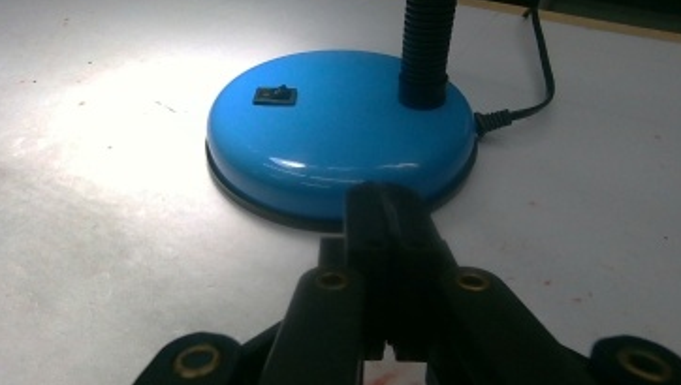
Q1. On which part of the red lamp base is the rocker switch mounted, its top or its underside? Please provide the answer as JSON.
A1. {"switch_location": "top", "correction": "The lamp base is blue, not red."}

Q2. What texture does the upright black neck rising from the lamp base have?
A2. The neck has a ribbed texture, with ridges running around it.

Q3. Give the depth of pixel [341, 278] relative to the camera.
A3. 7.3 centimeters

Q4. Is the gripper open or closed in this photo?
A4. The gripper appears to be closed, with its fingers brought together.

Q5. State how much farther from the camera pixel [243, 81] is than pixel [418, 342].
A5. 14.8 centimeters

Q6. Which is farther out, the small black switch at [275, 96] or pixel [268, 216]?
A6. The small black switch at [275, 96]

